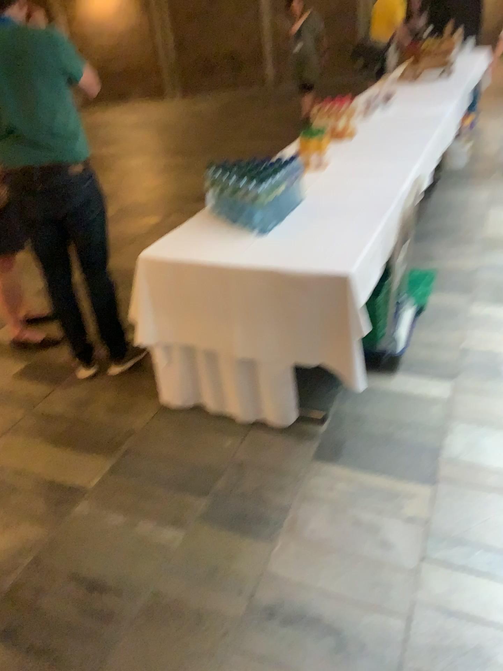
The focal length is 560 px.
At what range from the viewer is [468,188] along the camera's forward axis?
4.16m

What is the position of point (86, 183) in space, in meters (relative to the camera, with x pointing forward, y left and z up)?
(2.43, 0.71, 0.63)

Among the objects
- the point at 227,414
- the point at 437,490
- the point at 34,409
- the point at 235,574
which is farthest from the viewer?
the point at 34,409

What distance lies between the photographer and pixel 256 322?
7.07ft

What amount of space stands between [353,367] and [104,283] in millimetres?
1259

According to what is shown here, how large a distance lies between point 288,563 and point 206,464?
0.53m

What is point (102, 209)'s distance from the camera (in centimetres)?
262

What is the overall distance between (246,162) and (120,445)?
1266mm

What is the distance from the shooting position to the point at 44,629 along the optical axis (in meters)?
1.63

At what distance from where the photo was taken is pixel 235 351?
2297mm

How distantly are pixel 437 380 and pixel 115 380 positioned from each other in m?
1.46

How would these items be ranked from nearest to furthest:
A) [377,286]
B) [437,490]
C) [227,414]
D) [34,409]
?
[437,490] < [377,286] < [227,414] < [34,409]

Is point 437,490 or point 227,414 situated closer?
point 437,490

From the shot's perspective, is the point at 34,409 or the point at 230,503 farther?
the point at 34,409

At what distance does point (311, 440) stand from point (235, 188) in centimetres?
104

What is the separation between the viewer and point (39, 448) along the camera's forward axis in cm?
228

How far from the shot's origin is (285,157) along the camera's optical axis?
2240 mm

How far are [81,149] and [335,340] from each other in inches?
50.8

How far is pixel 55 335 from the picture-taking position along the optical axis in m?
3.01

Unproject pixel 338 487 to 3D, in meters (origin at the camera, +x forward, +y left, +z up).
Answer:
(1.93, -0.30, -0.55)

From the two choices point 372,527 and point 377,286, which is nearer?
point 372,527

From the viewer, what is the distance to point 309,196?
2279mm

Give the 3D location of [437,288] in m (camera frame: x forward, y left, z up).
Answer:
(2.89, -0.97, 0.21)
